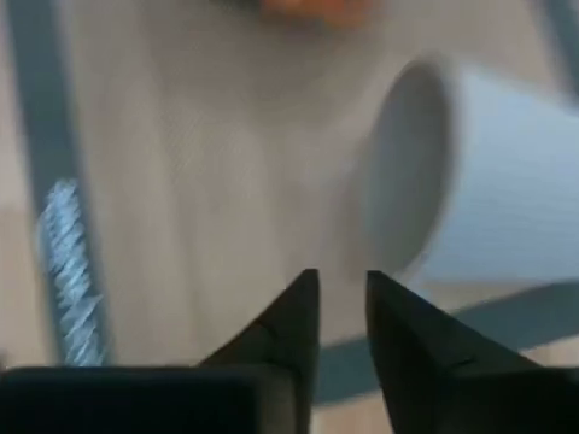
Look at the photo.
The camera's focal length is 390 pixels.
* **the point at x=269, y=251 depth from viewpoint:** 17.8 cm.
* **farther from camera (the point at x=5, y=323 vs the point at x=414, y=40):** The point at x=414, y=40.
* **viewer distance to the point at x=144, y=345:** 16.9 cm.
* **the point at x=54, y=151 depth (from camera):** 18.4 cm.
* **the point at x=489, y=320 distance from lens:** 17.5 cm.
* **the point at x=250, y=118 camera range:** 19.0 cm.
